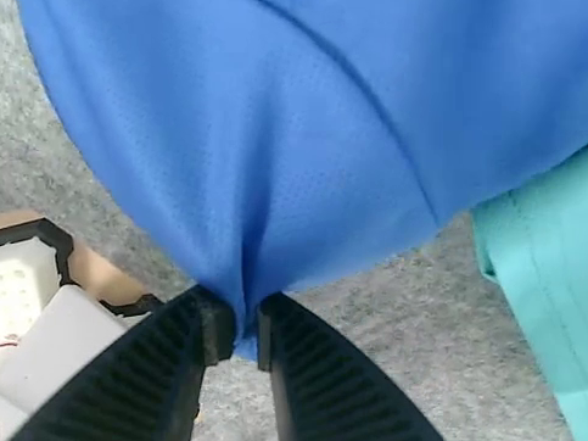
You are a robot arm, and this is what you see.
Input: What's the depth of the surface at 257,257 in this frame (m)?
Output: 0.131 m.
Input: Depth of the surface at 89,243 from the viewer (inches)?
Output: 8.5 in.
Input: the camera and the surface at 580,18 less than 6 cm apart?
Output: No.
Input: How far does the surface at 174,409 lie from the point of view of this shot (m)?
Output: 0.093 m.
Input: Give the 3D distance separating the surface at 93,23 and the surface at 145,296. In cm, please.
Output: 13.7 cm.
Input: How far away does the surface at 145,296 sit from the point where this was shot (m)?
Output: 0.231 m.
